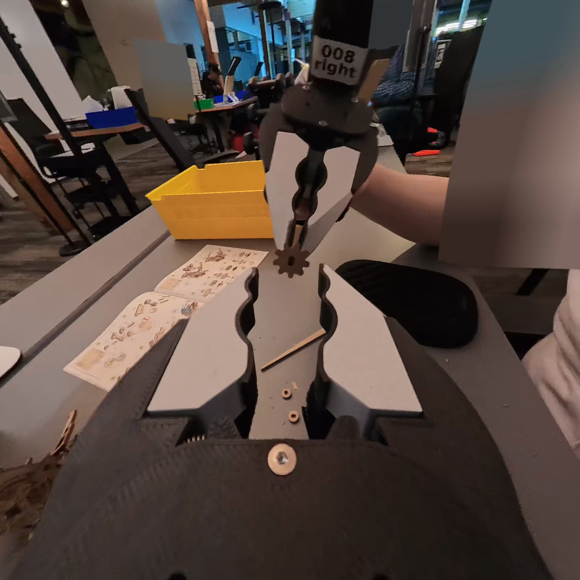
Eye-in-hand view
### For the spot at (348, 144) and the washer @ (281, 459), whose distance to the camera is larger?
spot at (348, 144)

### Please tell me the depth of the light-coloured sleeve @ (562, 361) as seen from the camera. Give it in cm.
27.6

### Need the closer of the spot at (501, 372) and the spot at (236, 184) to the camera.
spot at (501, 372)

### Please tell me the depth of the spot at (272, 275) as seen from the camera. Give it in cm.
40.7

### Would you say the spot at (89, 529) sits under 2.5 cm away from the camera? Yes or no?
No.

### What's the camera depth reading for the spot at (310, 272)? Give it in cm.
40.1

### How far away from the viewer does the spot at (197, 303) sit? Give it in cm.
36.6

